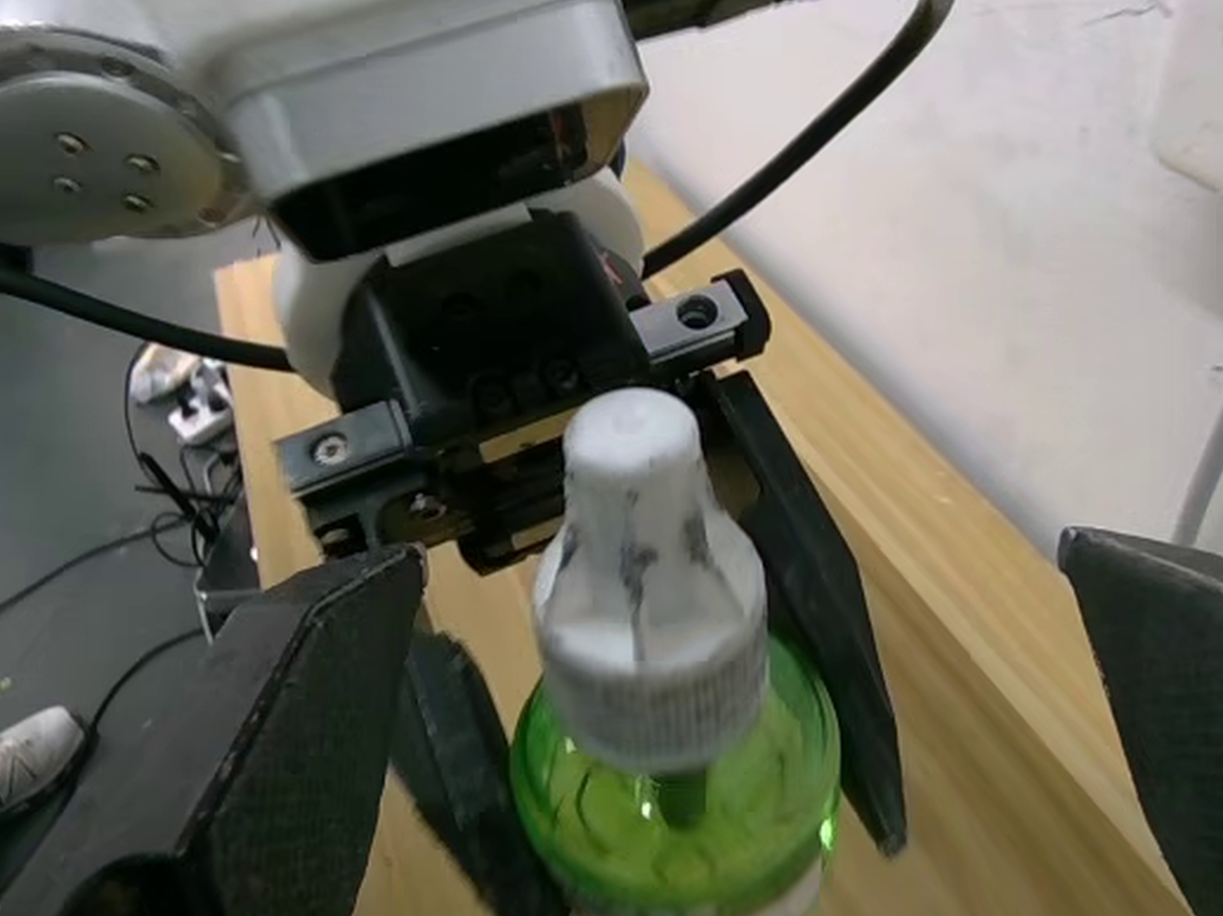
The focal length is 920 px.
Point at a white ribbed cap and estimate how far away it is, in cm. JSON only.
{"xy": [648, 541], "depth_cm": 9.5}
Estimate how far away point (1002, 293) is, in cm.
37.4
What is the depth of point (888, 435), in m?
0.409
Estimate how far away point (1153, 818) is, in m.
0.087
